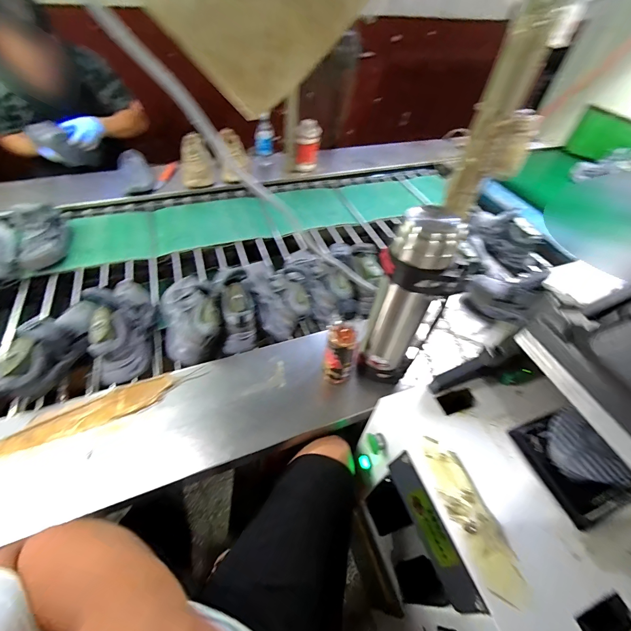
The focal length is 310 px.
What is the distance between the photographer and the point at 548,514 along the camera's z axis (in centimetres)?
46.1

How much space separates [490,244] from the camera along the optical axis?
114.8 cm

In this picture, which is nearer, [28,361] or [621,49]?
[28,361]

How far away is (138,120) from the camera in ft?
4.48

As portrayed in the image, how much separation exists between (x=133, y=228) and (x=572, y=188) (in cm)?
197.1

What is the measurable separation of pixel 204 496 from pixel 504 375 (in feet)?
3.60

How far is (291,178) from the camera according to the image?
1.36 m

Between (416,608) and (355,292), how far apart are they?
0.69 metres

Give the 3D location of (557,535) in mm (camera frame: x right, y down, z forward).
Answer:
(342, 310, 444)

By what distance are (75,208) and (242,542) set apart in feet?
3.68

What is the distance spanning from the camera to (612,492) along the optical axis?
0.47m

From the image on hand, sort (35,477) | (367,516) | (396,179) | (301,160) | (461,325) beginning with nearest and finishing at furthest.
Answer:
(35,477) → (367,516) → (461,325) → (301,160) → (396,179)

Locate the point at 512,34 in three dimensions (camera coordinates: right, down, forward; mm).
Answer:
(260, -371, 416)

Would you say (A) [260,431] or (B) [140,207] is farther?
(B) [140,207]

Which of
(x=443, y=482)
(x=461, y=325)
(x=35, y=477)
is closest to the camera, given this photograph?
(x=443, y=482)

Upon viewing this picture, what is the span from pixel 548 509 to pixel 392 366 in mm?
345

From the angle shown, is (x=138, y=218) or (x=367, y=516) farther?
(x=138, y=218)

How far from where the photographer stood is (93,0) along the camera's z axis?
0.23 m

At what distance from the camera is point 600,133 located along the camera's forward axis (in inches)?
64.67

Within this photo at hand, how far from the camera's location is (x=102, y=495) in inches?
22.23

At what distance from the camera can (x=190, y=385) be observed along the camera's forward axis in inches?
27.42

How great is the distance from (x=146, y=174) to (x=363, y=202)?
894mm

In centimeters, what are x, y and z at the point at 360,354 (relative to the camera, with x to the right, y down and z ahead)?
(10.7, 9.1, 74.4)
